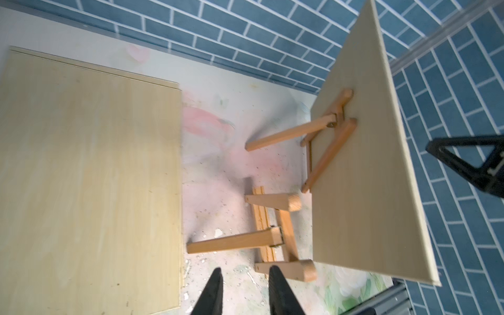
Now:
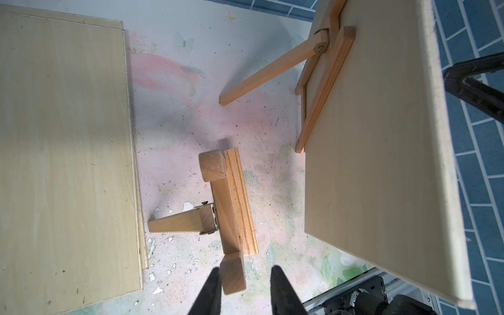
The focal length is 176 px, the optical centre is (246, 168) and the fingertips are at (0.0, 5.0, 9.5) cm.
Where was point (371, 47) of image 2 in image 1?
[369, 135]
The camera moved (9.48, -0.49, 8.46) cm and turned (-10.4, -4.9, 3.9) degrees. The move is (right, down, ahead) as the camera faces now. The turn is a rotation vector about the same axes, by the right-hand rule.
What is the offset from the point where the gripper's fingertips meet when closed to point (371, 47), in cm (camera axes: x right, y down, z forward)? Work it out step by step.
In image 1: (369, 135)
Lens distortion: small, but non-square pixels can throw off triangulation
Estimated depth ≈ 16.4 cm
Right of the camera ≈ 11.7 cm
Down from the camera ≈ -10.6 cm
Offset = (right, down, depth) - fingertips = (11.7, -10.6, 16.4) - (0.0, 5.0, 9.5) = (11.7, -15.6, 6.9) cm
Is that point where the fingertips would close? no
